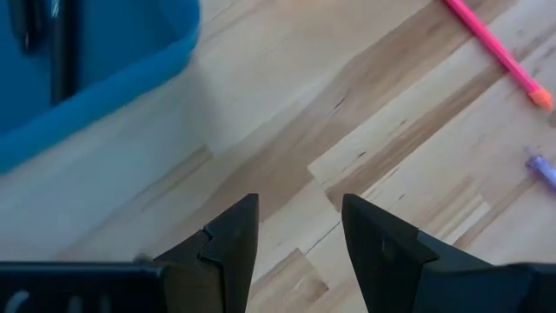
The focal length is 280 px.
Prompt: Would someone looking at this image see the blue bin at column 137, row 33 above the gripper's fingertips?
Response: Yes

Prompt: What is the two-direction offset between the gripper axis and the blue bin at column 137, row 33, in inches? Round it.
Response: Left 4 inches / up 3 inches

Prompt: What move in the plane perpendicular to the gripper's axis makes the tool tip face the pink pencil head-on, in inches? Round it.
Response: Right 8 inches / up 1 inch

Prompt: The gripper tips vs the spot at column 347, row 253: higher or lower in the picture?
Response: Higher

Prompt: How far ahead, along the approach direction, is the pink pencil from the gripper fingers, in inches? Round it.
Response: Roughly 6 inches

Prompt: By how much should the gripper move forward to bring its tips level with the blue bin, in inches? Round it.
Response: Roughly 4 inches

